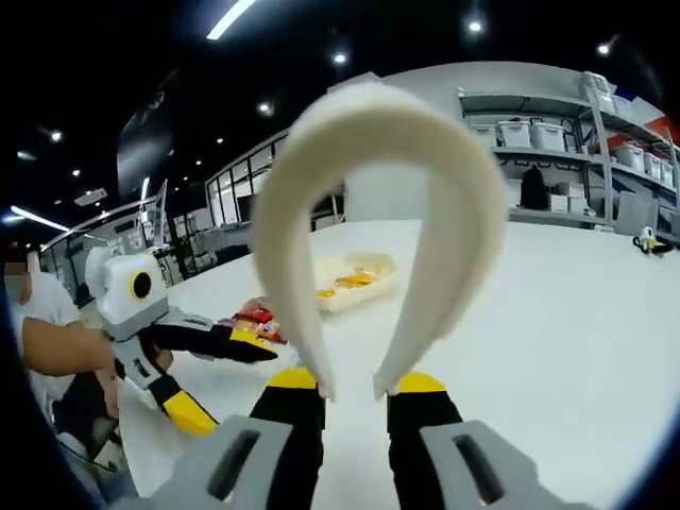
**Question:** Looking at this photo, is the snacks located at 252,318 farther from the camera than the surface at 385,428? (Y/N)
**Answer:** Y

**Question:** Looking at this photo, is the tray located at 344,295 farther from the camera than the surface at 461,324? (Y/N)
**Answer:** Y

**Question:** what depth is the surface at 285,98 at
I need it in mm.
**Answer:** About 2697 mm.

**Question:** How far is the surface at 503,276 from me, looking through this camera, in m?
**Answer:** The depth is 0.343 m.

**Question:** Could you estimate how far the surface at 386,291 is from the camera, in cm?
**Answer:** 36.4 cm, roughly.

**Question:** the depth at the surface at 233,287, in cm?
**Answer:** Approximately 48.1 cm.

